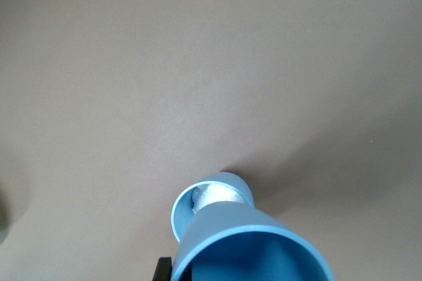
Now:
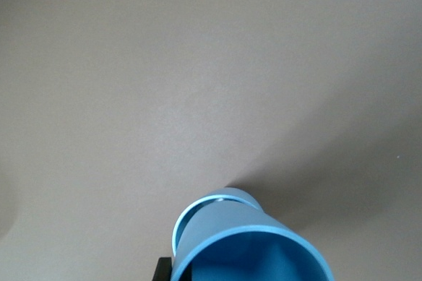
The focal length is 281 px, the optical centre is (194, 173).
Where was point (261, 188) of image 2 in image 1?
[252, 171]
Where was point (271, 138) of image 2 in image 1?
[261, 126]
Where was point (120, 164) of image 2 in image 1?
[125, 151]
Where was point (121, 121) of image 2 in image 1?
[126, 112]
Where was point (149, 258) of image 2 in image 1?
[151, 237]
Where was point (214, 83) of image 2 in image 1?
[210, 77]
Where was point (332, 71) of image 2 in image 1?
[314, 66]
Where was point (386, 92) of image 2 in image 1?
[361, 84]
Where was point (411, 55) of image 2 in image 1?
[382, 52]
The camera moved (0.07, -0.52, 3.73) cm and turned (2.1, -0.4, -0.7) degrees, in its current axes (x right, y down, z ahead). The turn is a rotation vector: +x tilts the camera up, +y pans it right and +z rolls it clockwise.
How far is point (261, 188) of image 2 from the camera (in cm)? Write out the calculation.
Same point in image 1: (252, 171)
Lens distortion: small
Corrected for the turn = (252, 171) rotated by (-2.1, 0.4, 0.7) degrees = (254, 182)
Parallax in x = 254 - 261 = -7 px, too small to triangulate
Estimated depth ≈ 30.6 cm
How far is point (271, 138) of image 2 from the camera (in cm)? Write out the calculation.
Same point in image 1: (261, 126)
Lens distortion: small
Corrected for the turn = (261, 126) rotated by (-2.1, 0.4, 0.7) degrees = (263, 137)
Parallax in x = 263 - 271 = -8 px, too small to triangulate
Estimated depth ≈ 29.5 cm
